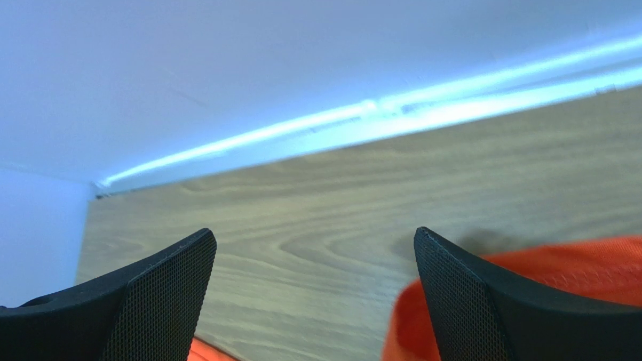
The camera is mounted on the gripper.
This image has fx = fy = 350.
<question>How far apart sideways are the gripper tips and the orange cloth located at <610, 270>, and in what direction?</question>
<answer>Seen from the wrist camera, the orange cloth located at <610, 270> is offset from the fingertips by 10.8 cm right.</answer>
